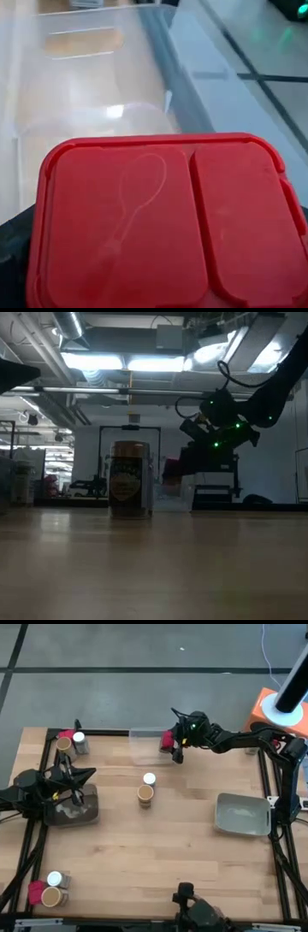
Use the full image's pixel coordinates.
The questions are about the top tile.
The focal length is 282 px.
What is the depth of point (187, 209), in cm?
6.8
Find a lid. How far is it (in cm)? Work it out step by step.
Position in the image: (166, 224)
Endpoints: (34, 220), (305, 220)
Apparent size = 305 - 34 = 271 px
Actual size: about 6.6 cm
Distance from the camera = focal length * actual size / apparent size = 282 * 6.6 / 271 = 6.9 cm
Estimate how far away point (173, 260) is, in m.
0.062
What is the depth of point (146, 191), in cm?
7.0
